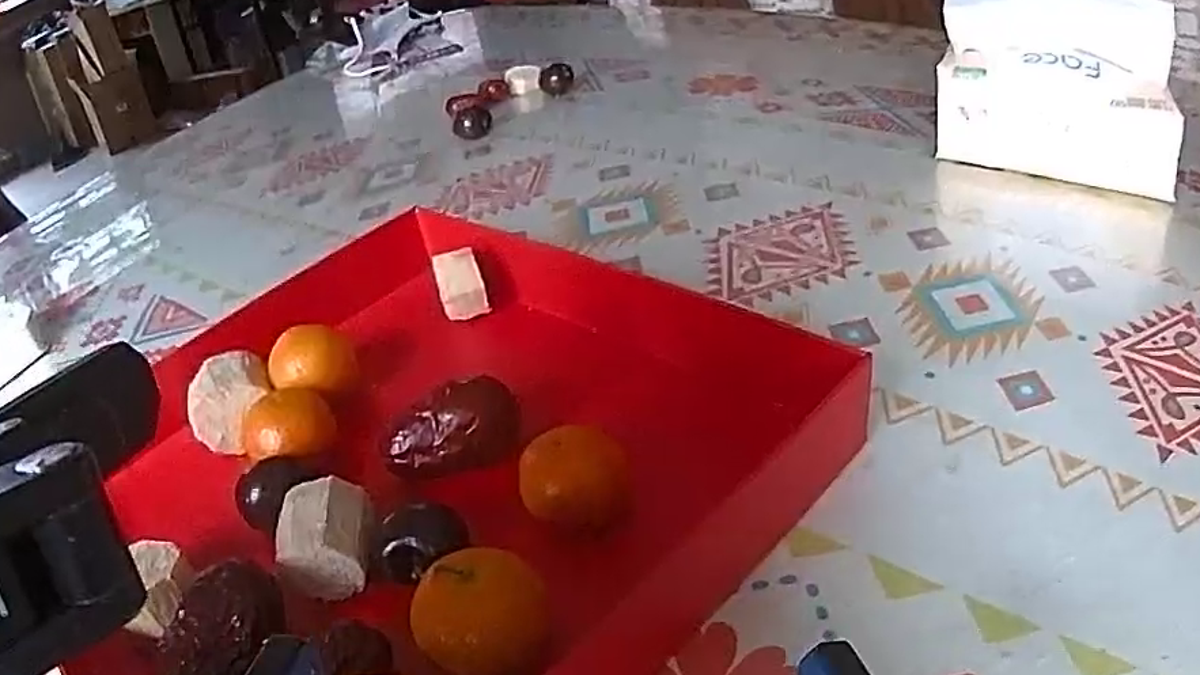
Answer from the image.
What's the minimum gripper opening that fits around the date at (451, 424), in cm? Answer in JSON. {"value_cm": 2.8}
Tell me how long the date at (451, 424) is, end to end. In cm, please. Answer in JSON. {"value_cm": 4.5}
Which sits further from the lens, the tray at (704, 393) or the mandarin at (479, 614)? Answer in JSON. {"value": "tray"}
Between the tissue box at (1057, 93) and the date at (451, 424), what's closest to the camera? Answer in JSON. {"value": "date"}
